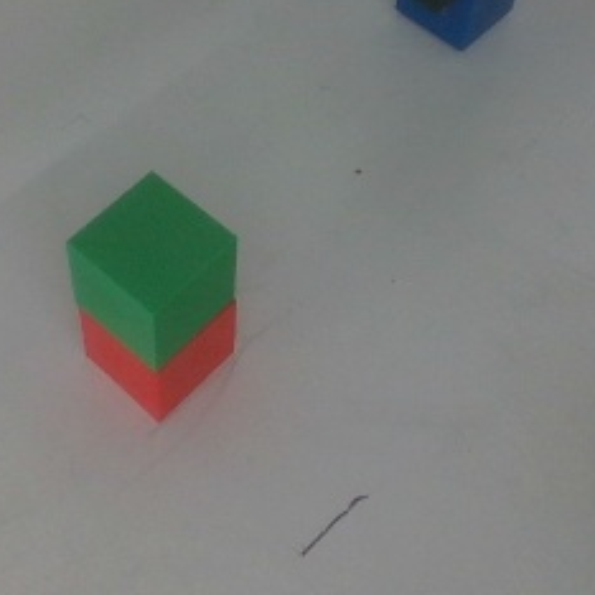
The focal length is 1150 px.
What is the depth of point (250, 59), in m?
0.679
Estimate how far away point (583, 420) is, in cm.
53.5
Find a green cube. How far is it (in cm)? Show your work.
Position in the image: (151, 253)
Opposite edges: (100, 319), (206, 213)
Apparent size = sqrt((206 - 100)^2 + (319 - 213)^2) = 150 px
True size ≈ 6.6 cm
Depth = focal length * true size / apparent size = 1150 * 6.6 / 150 = 50.6 cm
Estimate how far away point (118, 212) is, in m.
0.470
